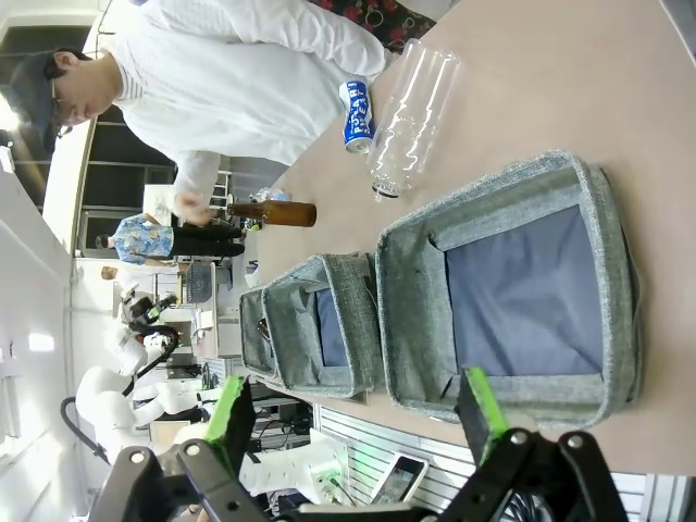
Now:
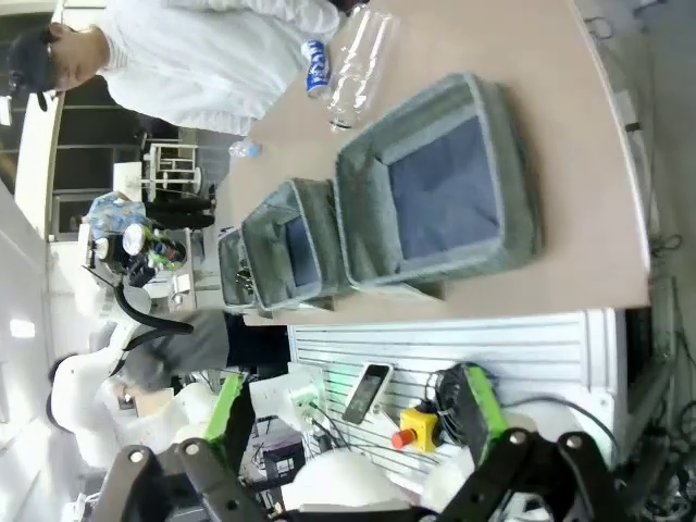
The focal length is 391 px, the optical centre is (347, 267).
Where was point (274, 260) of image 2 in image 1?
[299, 332]
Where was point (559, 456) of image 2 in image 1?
on the gripper
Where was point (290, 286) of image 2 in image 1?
[317, 364]
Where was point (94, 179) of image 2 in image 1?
[124, 198]
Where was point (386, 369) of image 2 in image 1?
[420, 465]
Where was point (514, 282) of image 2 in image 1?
[595, 428]
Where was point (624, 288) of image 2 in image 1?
out of view
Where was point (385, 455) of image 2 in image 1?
out of view
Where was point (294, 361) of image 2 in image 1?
[316, 429]
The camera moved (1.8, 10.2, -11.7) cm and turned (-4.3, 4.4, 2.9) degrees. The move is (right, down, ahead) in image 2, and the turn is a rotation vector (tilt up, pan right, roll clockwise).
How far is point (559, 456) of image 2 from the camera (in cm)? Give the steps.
In image 1: it moves with the camera, so can't triangulate
Depth ≈ 9.7 cm
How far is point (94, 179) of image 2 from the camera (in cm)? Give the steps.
In image 1: (124, 198)
Lens distortion: too large to triangulate
Depth ≈ 505.3 cm
